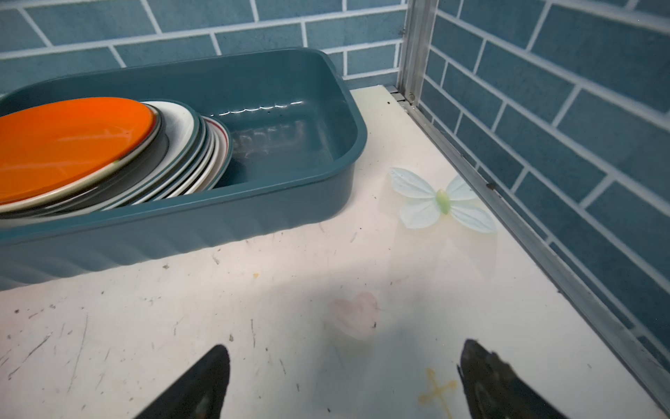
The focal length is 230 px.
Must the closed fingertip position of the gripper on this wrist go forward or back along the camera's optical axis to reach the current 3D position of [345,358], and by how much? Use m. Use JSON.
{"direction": "forward", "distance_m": 0.063}

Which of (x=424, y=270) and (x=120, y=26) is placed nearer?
(x=424, y=270)

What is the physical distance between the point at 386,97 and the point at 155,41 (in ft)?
1.085

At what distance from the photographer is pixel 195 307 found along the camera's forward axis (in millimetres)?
181

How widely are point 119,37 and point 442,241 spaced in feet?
1.492

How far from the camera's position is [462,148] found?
36.5 cm

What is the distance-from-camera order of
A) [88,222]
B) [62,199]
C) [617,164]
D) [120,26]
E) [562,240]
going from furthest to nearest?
[120,26], [562,240], [617,164], [62,199], [88,222]

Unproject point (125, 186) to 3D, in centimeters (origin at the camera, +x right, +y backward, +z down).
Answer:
(-17.3, -19.0, -2.4)

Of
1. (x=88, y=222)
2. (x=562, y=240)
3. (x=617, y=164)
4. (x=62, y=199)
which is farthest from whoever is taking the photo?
(x=562, y=240)

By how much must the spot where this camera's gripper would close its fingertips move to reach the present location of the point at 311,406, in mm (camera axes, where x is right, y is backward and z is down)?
(-17, -48, 55)

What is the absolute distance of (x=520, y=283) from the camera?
0.619 feet

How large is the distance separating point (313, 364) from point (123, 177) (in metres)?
0.206

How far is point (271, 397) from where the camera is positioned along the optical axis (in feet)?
0.476

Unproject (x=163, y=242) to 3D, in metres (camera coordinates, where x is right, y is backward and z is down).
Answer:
(-0.140, -0.186, 0.017)

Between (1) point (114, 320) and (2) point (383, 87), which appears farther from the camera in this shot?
(2) point (383, 87)

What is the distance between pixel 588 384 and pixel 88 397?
0.317 meters

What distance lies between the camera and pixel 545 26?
229 millimetres

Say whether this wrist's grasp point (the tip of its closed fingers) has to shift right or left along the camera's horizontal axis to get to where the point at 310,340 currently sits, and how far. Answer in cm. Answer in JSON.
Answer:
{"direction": "left", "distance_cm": 1.9}

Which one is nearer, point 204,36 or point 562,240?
point 562,240

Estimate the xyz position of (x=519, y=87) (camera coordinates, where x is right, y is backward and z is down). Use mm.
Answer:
(200, -262, -138)

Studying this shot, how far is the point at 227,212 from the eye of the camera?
0.171 m

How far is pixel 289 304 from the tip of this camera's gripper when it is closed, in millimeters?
95

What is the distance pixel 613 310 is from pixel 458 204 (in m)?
0.159

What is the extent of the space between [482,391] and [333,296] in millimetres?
119

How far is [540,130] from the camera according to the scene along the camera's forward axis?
0.251 metres

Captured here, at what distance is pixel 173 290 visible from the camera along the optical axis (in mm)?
191

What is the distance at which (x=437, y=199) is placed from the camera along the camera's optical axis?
24.4cm
